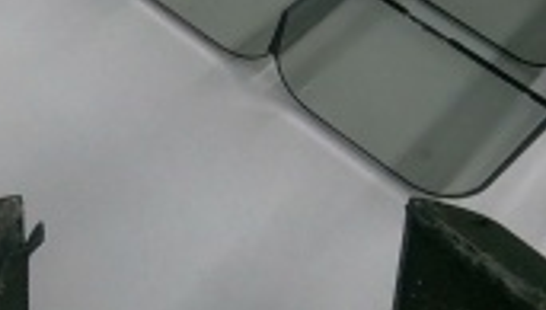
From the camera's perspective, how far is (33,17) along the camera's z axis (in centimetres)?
18.7

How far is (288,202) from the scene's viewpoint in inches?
6.78

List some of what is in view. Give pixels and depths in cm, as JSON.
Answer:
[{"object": "box", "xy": [368, 62], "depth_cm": 16.4}]

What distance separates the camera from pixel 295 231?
16.9 centimetres

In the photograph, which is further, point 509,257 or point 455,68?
point 455,68

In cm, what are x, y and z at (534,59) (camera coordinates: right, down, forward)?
(7.3, -2.7, 21.7)

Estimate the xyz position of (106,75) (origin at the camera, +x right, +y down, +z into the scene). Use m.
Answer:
(-0.044, -0.021, 0.181)

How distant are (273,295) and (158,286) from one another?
26mm

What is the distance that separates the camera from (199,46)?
0.194 meters

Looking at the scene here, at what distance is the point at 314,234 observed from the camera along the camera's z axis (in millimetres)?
169

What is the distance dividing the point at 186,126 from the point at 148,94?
0.014m

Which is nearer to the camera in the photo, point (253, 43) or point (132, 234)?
point (132, 234)

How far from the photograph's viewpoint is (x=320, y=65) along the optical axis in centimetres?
17.4

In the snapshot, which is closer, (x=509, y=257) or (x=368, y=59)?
(x=509, y=257)

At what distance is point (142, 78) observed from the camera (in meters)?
0.184

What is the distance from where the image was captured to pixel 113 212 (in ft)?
0.523

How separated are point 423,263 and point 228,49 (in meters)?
0.109

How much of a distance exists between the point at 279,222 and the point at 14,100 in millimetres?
73
